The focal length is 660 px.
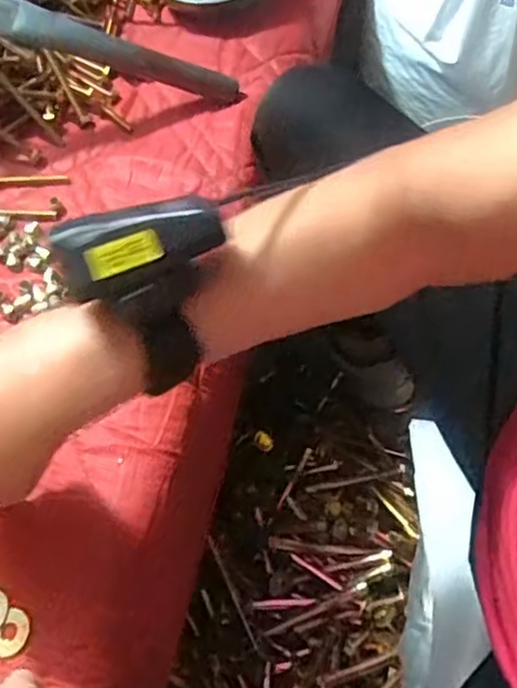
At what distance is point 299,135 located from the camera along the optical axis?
0.518m

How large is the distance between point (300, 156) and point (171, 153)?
0.109 meters

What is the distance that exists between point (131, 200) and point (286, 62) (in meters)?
0.210

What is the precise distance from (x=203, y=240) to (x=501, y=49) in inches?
24.40

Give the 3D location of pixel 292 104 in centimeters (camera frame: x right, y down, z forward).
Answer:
(2.7, -18.9, 49.7)

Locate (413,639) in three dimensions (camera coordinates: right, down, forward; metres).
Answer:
(0.111, 0.205, 0.511)

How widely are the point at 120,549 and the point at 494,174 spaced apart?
28.5 centimetres

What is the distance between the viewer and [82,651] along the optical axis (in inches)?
14.71

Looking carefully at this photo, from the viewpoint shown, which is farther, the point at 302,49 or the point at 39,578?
the point at 302,49

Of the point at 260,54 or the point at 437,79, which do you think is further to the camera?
the point at 437,79

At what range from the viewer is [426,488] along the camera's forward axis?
21.53 inches

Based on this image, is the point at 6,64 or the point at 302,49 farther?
the point at 302,49

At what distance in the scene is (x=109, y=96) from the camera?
57.4 cm

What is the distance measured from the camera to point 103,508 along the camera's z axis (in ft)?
1.324

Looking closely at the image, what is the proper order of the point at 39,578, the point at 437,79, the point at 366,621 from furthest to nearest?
the point at 437,79, the point at 366,621, the point at 39,578

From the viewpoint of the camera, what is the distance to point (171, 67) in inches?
20.86

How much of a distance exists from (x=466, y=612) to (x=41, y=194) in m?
0.433

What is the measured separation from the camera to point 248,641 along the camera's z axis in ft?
2.017

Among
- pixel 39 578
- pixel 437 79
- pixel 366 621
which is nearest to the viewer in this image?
pixel 39 578

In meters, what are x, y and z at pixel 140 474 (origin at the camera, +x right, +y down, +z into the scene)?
(-0.071, 0.076, 0.416)

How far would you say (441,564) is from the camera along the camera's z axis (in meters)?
0.506

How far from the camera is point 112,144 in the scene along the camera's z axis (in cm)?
55.3

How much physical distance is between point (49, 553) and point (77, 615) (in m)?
0.036
